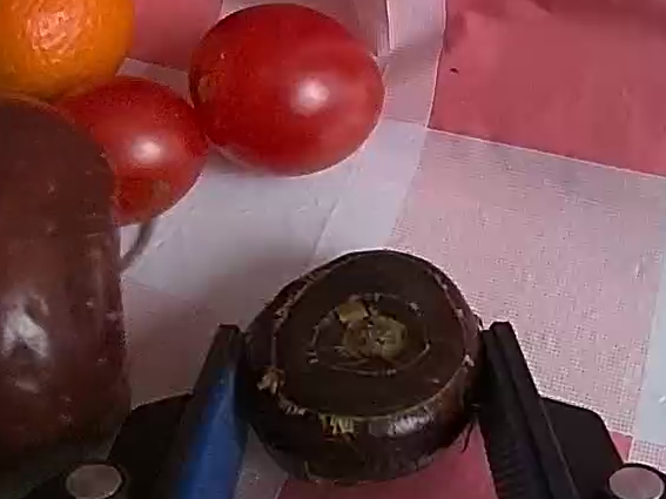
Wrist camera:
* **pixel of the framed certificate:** No framed certificate visible.
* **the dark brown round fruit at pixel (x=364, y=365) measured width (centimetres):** 4
